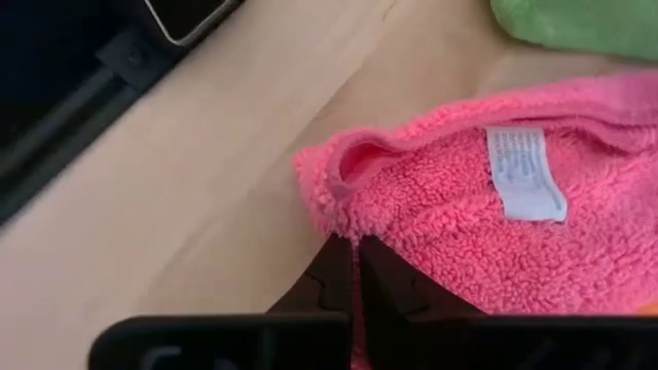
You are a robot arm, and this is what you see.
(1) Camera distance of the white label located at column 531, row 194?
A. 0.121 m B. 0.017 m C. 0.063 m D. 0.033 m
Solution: A.
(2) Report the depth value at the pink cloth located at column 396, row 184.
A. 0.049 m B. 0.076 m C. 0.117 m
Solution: C.
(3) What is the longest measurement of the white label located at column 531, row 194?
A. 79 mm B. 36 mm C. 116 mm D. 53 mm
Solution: B.
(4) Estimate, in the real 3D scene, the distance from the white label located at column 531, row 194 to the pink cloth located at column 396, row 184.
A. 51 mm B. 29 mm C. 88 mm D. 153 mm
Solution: A.
